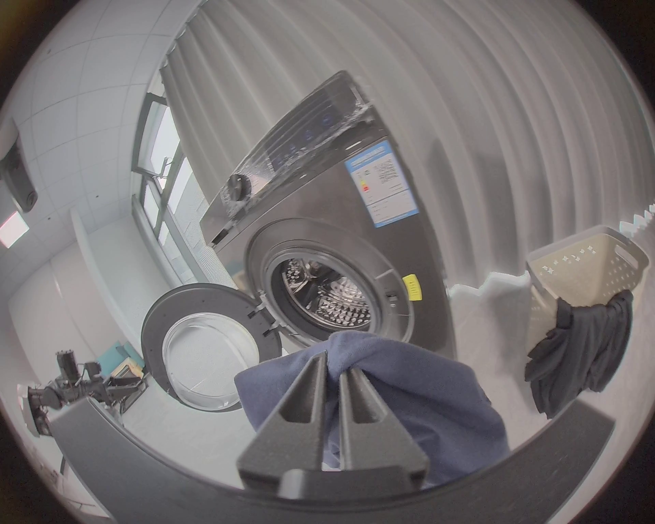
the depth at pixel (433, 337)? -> 32.5 cm
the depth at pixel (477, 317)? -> 62.8 cm
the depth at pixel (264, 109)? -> 71.3 cm
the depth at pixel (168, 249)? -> 267.1 cm
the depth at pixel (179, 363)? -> 40.2 cm
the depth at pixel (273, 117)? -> 72.0 cm
